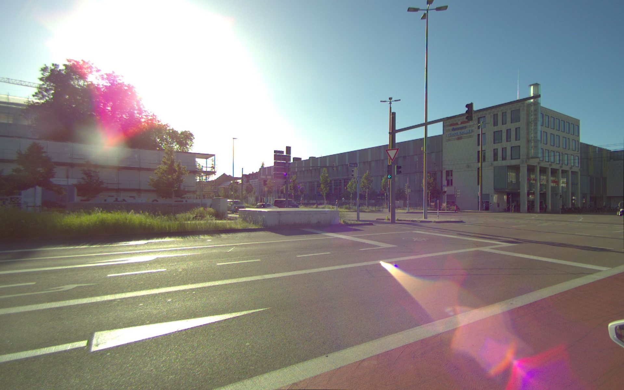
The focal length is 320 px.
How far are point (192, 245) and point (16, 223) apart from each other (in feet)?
18.6

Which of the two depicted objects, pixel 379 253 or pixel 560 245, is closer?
pixel 379 253

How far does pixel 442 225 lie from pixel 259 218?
8.97 metres

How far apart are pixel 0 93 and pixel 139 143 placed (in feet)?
126

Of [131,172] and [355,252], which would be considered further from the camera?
[131,172]

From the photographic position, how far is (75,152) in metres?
40.2

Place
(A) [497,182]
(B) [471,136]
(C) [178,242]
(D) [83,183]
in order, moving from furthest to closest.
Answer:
(B) [471,136] > (A) [497,182] > (D) [83,183] > (C) [178,242]

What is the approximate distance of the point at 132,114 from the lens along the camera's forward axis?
4940 cm

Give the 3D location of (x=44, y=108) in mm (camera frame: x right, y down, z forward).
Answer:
(-41781, -13199, 49536)

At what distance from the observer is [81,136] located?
47.0 m

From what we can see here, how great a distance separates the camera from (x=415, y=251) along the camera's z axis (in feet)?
27.1

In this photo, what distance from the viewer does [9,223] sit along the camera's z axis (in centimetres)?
973

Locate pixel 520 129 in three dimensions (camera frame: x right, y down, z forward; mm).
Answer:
(40535, -12742, 62925)

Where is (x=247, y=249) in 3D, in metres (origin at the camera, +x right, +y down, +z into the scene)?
(-1.69, 1.27, 8.09)

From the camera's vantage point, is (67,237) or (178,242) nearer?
(178,242)

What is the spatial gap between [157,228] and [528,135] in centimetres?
7063

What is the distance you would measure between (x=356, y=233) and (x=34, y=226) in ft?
33.8

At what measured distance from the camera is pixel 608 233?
13.2 metres

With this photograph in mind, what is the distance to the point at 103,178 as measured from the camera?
41.8 meters

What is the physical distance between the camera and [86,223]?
1050 cm

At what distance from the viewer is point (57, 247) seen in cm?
809

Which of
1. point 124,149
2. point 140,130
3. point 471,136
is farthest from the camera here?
point 471,136

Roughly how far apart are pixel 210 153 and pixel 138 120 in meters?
12.0
